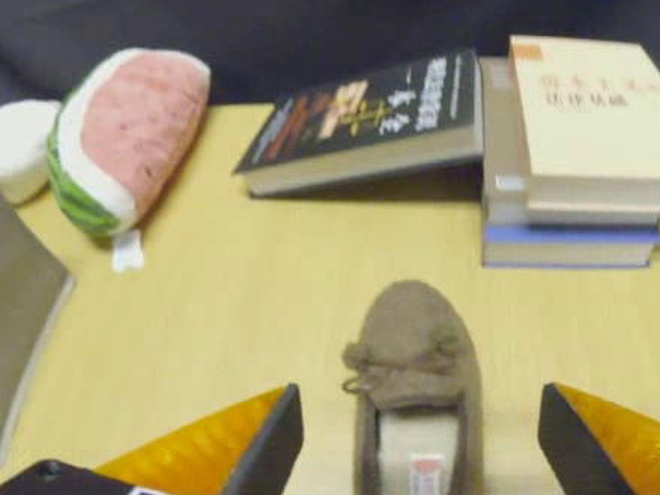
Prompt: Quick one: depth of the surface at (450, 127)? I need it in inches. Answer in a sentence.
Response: Along the camera's viewing axis, the surface at (450, 127) is 15.5 inches out.

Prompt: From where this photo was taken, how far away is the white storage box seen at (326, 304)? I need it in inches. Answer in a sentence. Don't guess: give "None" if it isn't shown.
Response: None

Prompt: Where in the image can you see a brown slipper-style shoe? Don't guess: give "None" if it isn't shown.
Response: (417, 416)

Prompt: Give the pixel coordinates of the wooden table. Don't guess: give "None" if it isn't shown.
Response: (241, 292)

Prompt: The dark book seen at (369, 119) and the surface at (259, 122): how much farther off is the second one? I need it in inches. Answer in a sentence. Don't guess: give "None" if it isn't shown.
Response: Taking the dark book seen at (369, 119) as the reference, the surface at (259, 122) is farther away by 7.4 inches.

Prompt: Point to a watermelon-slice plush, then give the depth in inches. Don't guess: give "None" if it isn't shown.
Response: (127, 139), 19.1 inches

